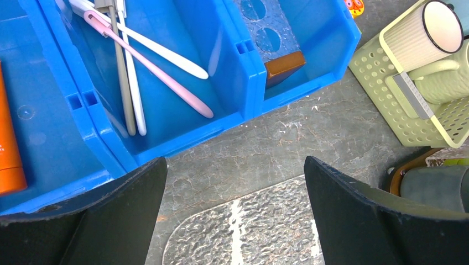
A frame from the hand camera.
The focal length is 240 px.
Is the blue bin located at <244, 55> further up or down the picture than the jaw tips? up
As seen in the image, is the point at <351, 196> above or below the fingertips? below
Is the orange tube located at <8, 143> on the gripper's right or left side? left
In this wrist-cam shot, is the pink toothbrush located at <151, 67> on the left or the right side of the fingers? left
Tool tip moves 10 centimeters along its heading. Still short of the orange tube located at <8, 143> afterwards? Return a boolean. false
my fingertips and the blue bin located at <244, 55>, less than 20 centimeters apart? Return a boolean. true
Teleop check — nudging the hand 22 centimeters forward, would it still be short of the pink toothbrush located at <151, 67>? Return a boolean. false
